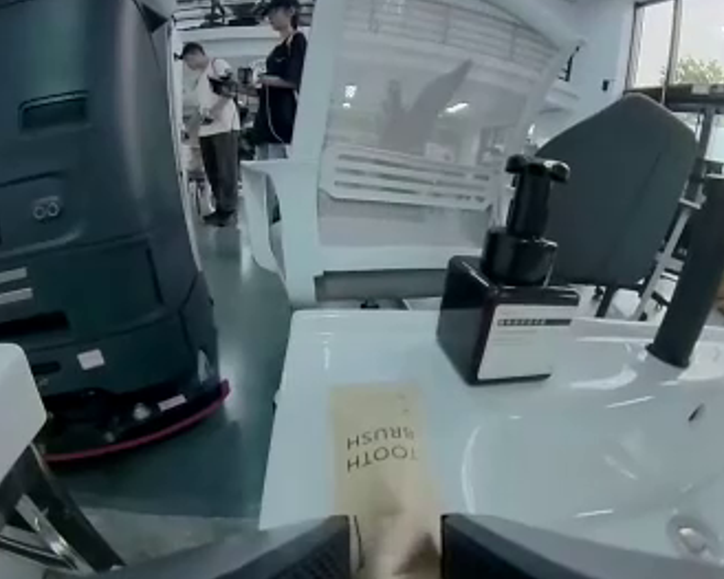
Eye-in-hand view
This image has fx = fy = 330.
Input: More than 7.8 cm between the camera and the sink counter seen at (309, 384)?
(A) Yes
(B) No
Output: A
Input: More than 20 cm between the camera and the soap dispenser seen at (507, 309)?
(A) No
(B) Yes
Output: A
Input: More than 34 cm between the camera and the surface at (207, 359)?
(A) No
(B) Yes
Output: B
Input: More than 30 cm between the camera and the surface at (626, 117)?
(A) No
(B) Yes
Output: B
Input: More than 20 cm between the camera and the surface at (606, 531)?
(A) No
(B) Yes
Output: A
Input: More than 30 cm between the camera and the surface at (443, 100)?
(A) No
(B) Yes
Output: B
